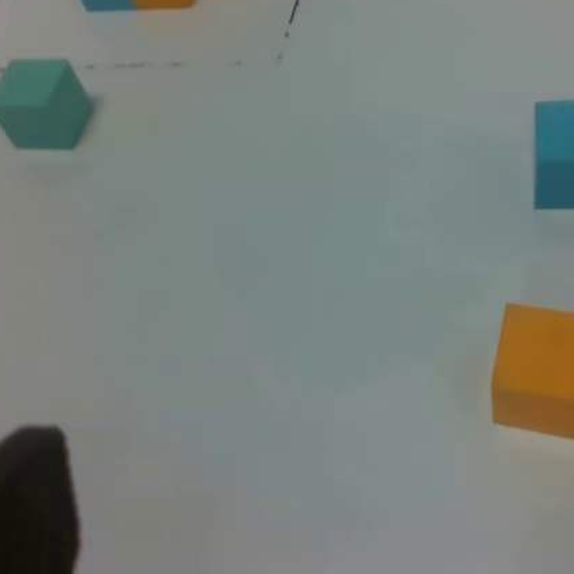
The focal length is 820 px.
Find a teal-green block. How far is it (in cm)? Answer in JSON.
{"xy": [40, 104], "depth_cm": 50.4}
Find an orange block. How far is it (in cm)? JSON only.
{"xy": [548, 348], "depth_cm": 35.0}
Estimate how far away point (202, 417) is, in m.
0.401
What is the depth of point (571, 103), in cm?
42.7
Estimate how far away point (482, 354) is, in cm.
39.5
